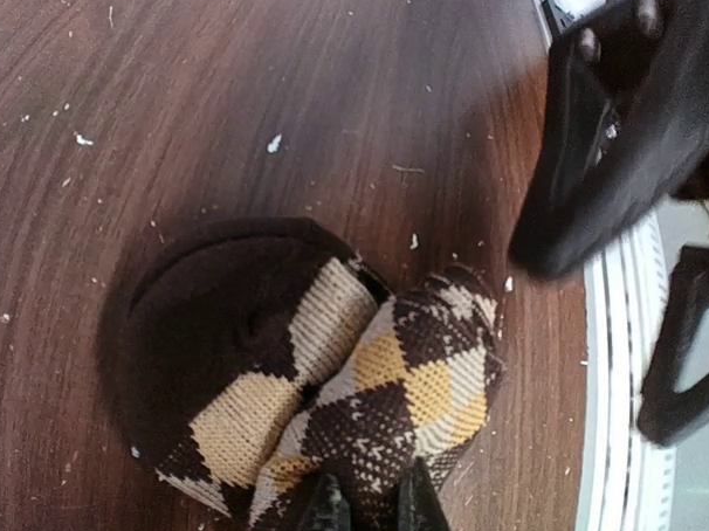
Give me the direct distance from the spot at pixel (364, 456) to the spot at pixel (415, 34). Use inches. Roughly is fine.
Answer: 8 in.
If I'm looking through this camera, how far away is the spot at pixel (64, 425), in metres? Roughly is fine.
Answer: 0.08 m.
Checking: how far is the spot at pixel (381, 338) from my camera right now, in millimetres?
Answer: 89 mm.
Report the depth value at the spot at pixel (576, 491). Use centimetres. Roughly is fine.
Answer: 15 cm.
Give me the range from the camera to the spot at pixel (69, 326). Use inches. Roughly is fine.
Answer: 4 in.
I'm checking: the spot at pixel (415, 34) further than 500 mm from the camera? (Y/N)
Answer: N.
